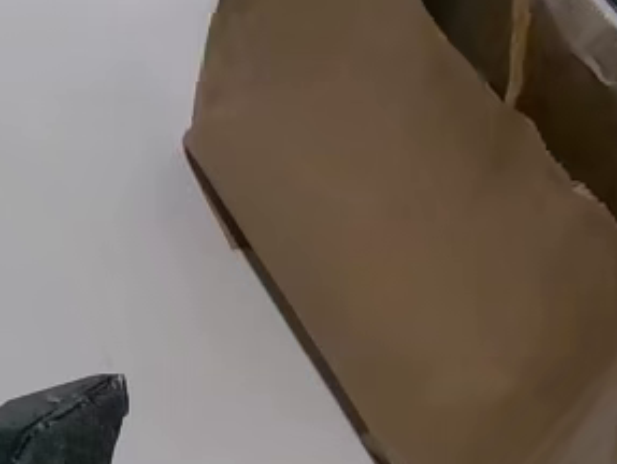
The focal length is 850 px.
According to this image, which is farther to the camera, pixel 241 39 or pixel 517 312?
pixel 241 39

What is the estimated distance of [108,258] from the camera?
1.043 feet

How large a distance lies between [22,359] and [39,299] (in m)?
0.03

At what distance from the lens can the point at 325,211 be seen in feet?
0.96

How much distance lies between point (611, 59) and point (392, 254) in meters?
0.10

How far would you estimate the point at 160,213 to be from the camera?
34.3 cm

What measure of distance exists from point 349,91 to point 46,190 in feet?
0.42

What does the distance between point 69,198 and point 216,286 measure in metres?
0.07

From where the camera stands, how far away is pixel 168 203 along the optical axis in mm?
348

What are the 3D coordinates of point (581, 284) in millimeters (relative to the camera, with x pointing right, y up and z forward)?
(71, -14, 218)

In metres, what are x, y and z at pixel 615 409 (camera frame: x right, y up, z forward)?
(0.094, -0.054, 0.249)

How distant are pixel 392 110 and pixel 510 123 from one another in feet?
0.14

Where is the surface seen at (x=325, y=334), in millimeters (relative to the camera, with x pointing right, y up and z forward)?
(7, -37, 303)

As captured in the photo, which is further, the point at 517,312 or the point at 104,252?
the point at 104,252

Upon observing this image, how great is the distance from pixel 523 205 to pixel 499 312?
0.03 meters

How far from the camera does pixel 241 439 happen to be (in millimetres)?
284

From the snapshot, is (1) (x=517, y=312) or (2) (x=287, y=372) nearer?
(1) (x=517, y=312)

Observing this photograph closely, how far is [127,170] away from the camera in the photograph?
353 mm

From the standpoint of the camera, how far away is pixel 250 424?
0.29 meters

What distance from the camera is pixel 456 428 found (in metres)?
0.26

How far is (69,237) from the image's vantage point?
0.32 metres
